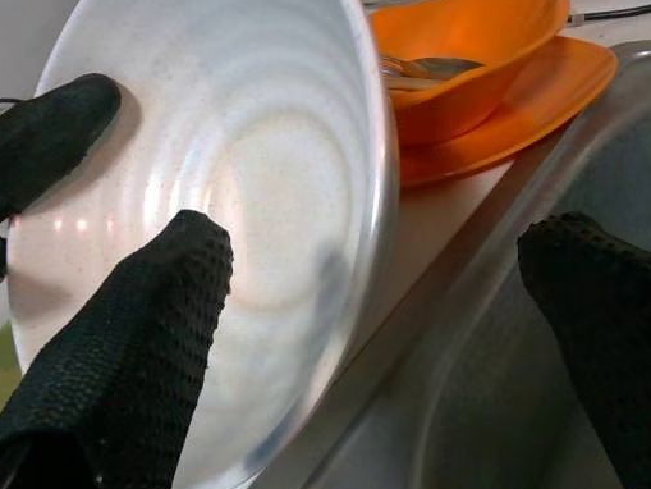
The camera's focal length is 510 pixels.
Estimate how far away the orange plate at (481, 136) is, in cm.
32.8
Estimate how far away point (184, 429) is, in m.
0.074
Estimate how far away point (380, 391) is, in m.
0.202
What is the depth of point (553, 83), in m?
0.321
